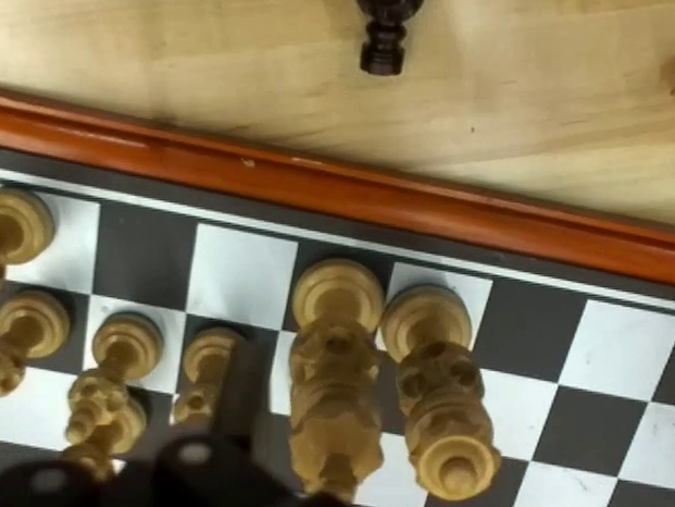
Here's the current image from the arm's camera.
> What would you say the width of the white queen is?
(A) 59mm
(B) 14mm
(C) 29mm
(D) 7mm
C
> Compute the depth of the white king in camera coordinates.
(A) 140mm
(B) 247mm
B
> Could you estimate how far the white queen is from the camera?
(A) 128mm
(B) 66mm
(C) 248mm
C
